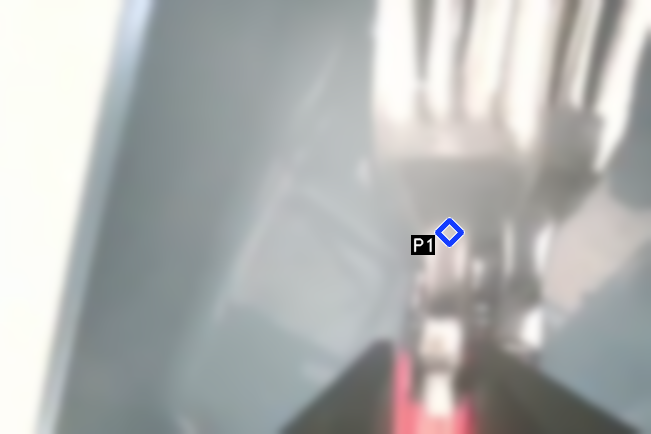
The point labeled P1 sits 3.0 centimetres from the gripper's fingertips.
